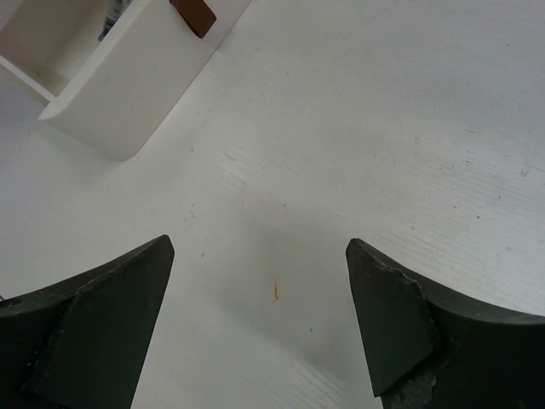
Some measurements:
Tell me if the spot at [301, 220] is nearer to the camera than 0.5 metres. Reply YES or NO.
YES
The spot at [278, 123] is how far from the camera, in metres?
0.261
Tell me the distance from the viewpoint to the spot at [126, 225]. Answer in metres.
0.280
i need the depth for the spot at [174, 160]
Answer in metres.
0.283
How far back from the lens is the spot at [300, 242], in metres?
0.231
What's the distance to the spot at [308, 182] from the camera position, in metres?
0.241
